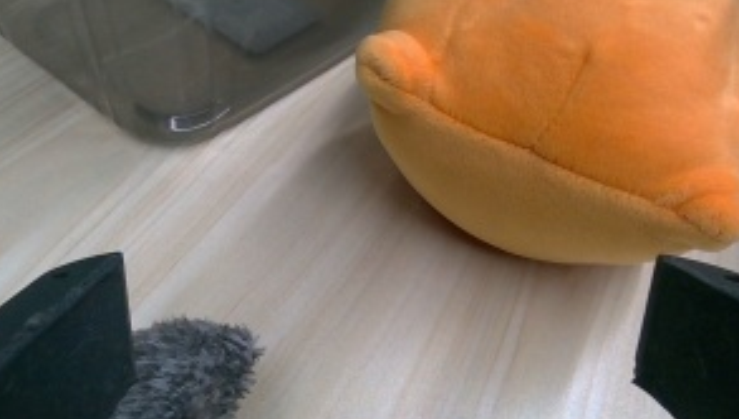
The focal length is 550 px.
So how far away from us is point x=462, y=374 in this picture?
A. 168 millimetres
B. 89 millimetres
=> A
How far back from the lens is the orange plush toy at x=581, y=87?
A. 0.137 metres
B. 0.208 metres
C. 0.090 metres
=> A
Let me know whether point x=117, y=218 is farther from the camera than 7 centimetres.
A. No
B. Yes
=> B
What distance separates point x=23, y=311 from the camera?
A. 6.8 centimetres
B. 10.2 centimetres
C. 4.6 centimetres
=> A
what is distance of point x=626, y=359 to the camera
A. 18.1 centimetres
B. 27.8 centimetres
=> A
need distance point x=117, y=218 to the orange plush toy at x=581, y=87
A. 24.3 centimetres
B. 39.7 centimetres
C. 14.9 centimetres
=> C
